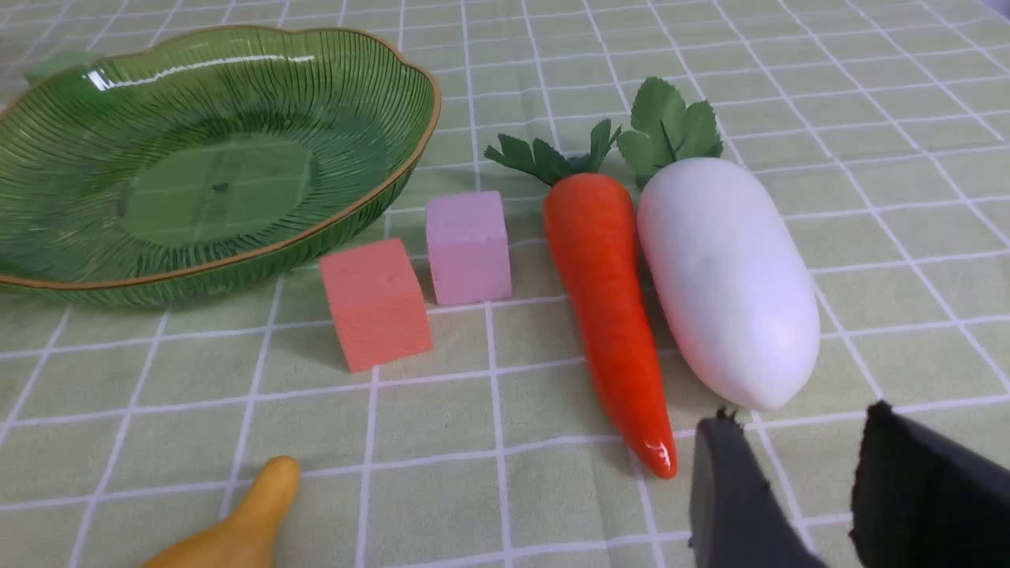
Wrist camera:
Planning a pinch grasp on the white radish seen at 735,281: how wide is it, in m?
0.060 m
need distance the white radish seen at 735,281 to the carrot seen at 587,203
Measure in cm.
8.6 cm
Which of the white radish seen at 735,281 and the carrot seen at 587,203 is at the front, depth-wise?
the white radish
